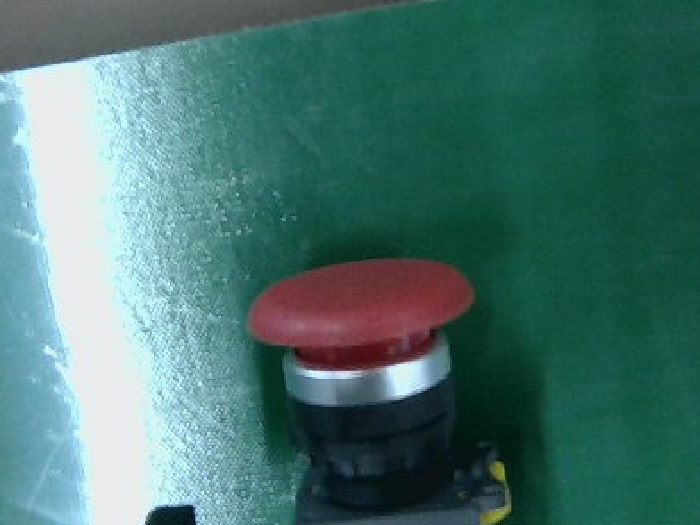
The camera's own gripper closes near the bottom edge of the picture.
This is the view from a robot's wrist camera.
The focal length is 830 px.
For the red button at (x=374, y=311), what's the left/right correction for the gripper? left by 13 mm
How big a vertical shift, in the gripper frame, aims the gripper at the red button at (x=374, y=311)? up by 44 mm
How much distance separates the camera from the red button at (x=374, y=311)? 143 mm
